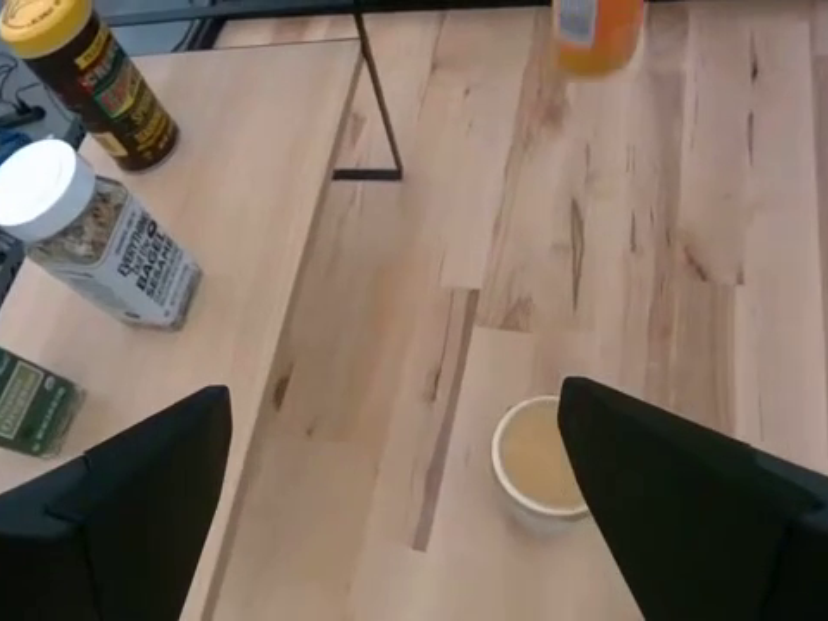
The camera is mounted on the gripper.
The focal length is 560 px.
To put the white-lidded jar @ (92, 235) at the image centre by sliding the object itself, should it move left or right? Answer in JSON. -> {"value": "right"}
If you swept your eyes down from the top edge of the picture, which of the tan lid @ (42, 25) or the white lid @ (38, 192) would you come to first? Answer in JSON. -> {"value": "the tan lid"}
